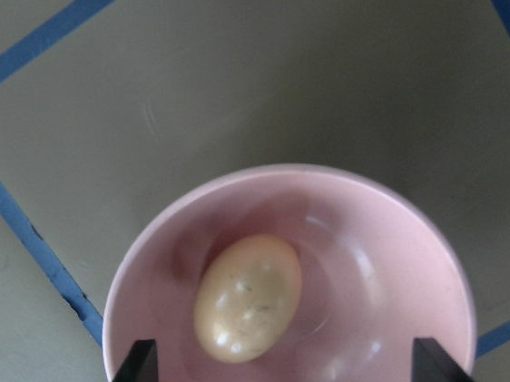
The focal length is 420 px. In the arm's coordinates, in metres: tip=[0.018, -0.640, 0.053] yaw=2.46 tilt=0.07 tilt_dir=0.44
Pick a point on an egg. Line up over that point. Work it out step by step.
Egg: at (250, 289)
Spot straight below the gripper: (279, 326)
Offset right in the image ≈ -0.013 m
Offset up in the image ≈ 0.016 m
Image right, in the arm's axes = (cos(yaw), sin(yaw)) = (cos(2.46), sin(2.46)) = (-0.777, 0.630)
Image up, in the arm's axes = (-sin(yaw), cos(yaw)) = (-0.630, -0.777)
Move = offset right × image right + offset up × image up = -0.013 × (-0.777, 0.630) + 0.016 × (-0.630, -0.777) = (0.000, -0.021) m
New position = tip + move = (0.018, -0.640) + (0.000, -0.021) = (0.018, -0.661) m
Distance to move = √(0.000² + (-0.021)²) = 0.021 m
Lined up before the move (within 0.02 m)? 0.021 ≥ 0.02, so no
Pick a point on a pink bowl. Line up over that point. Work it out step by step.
Pink bowl: at (385, 282)
Spot straight below the gripper: (279, 326)
Offset right in the image ≈ 0.047 m
Offset up in the image ≈ 0.015 m
Image right, in the arm's axes = (cos(yaw), sin(yaw)) = (cos(2.46), sin(2.46)) = (-0.777, 0.630)
Image up, in the arm's axes = (-sin(yaw), cos(yaw)) = (-0.630, -0.777)
Move = offset right × image right + offset up × image up = 0.047 × (-0.777, 0.630) + 0.015 × (-0.630, -0.777) = (-0.046, 0.018) m
New position = tip + move = (0.018, -0.640) + (-0.046, 0.018) = (-0.028, -0.622) m
Distance to move = √((-0.046)² + 0.018²) = 0.049 m
Lined up before the move (within 0.02 m)? 0.049 ≥ 0.02, so no
